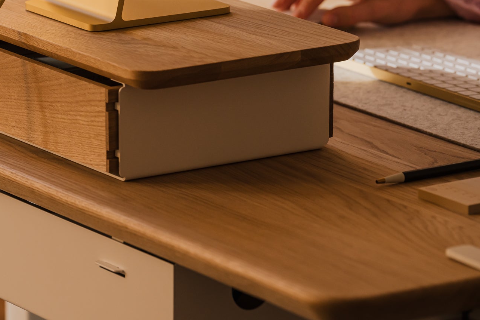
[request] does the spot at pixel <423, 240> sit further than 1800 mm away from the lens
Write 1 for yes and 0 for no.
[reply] 0
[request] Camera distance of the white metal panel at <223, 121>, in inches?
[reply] Roughly 49.0 in from the viewpoint.
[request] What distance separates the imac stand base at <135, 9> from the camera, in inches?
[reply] Its depth is about 52.7 in.
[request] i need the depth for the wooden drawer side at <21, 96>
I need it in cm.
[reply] Maybe 129.5 cm.
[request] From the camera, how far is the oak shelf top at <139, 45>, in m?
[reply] Close to 1.245 m.
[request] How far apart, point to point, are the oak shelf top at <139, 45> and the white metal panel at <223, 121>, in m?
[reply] My estimate is 0.098 m.
